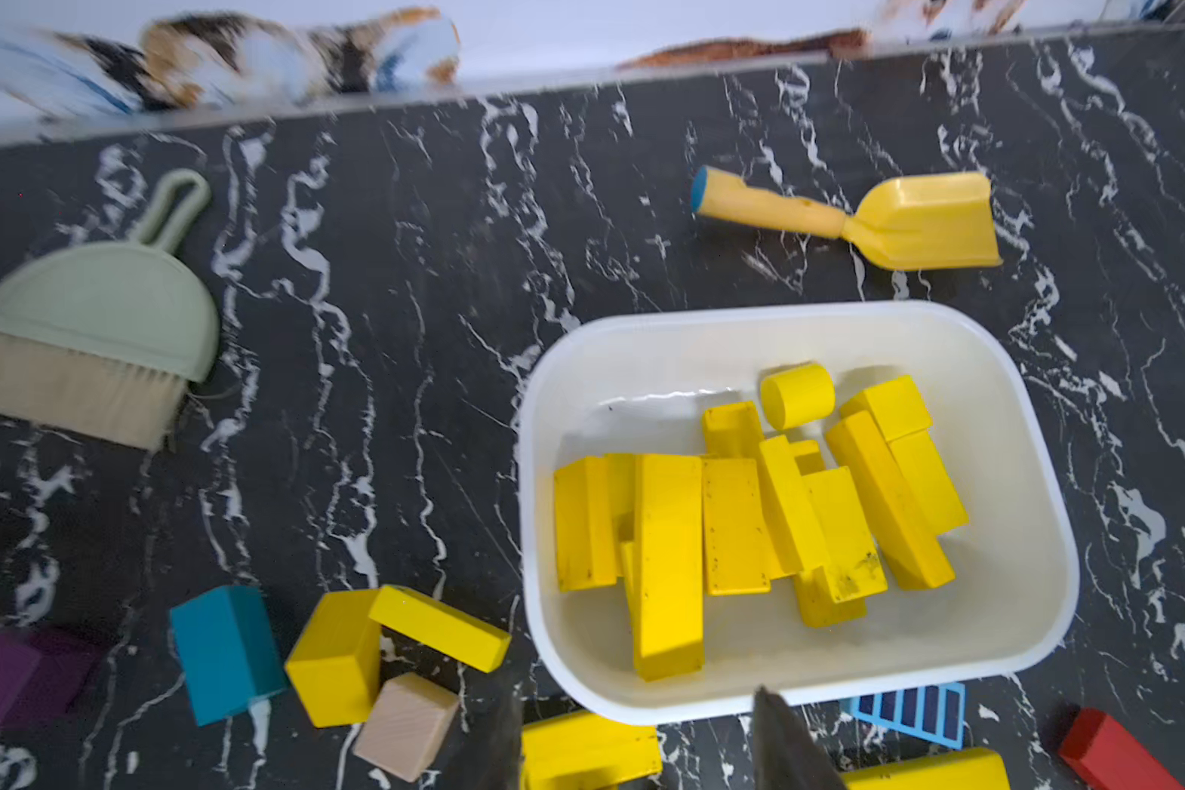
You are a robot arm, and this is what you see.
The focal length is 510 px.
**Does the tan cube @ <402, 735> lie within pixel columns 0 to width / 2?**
yes

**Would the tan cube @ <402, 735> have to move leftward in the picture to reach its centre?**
no

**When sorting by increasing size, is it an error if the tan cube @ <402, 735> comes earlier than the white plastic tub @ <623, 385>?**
no

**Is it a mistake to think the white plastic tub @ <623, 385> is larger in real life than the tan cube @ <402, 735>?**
no

